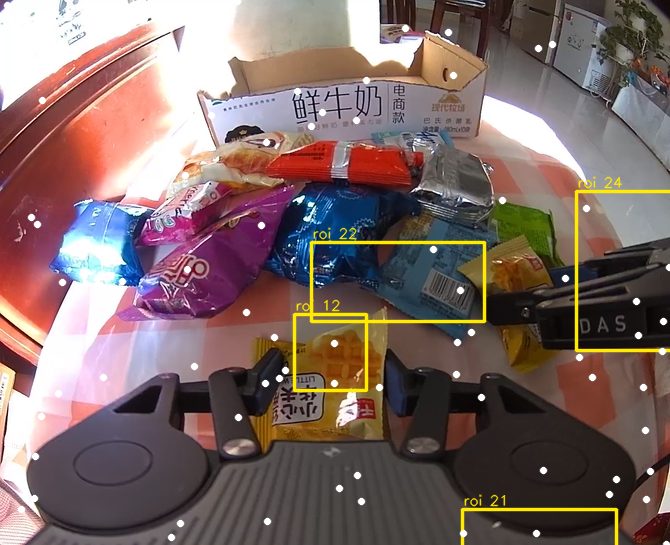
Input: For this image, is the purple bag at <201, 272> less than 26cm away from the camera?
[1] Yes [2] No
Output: [1] Yes
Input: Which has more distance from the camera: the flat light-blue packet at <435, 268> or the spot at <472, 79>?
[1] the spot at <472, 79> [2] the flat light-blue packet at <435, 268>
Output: [1] the spot at <472, 79>
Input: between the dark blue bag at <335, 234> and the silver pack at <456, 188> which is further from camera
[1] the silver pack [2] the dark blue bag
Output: [1] the silver pack
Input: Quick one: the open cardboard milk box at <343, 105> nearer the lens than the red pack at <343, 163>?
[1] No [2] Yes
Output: [1] No
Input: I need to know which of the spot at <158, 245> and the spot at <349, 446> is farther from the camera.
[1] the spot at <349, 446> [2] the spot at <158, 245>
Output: [2] the spot at <158, 245>
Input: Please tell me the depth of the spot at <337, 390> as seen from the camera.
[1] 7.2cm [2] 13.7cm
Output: [2] 13.7cm
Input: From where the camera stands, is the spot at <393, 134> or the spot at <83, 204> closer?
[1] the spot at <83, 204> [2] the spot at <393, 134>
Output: [1] the spot at <83, 204>
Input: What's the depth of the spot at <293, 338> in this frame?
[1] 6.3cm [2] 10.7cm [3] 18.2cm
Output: [3] 18.2cm
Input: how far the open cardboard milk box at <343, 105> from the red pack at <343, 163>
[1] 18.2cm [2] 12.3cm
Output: [2] 12.3cm
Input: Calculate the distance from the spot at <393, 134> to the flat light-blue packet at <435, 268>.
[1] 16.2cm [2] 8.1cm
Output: [1] 16.2cm
